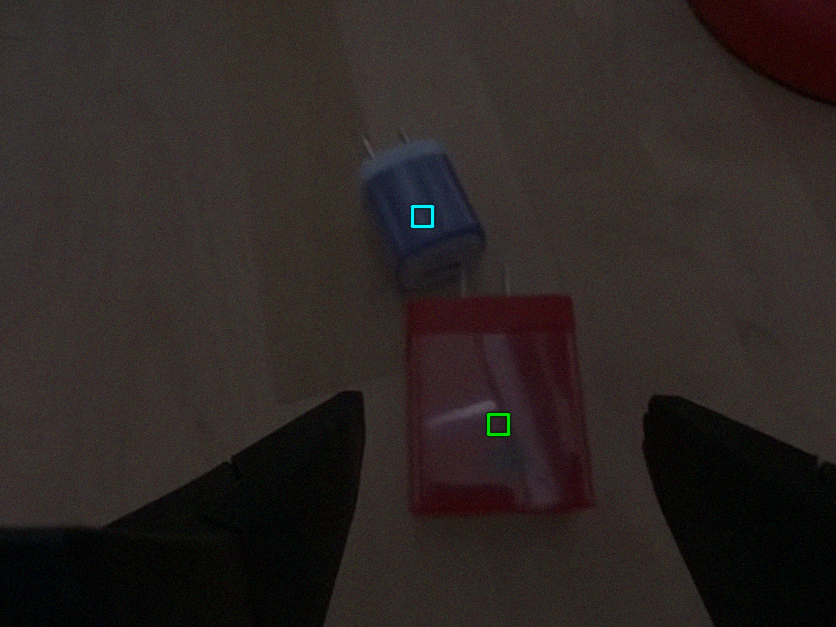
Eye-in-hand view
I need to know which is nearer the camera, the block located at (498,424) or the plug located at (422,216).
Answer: block
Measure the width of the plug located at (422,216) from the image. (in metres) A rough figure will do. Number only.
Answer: 0.03
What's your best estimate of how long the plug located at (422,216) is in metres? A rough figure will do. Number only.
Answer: 0.04
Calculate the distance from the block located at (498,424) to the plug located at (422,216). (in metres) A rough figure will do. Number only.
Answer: 0.06
